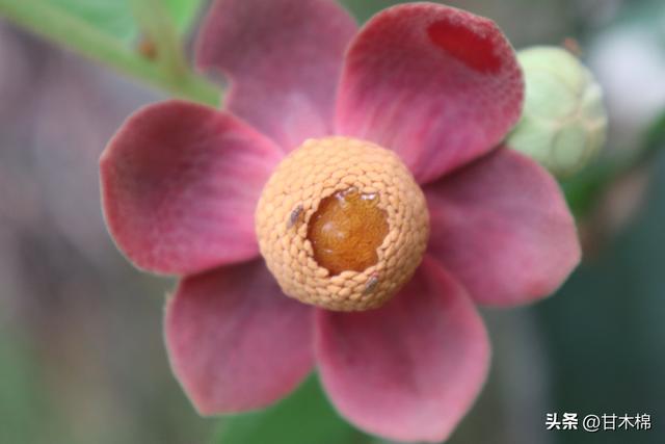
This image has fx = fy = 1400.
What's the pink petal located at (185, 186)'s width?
It measures about 13 mm.
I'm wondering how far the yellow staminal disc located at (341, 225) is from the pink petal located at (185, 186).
I'd say 15 mm.
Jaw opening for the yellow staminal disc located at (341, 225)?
It measures about 13 mm.
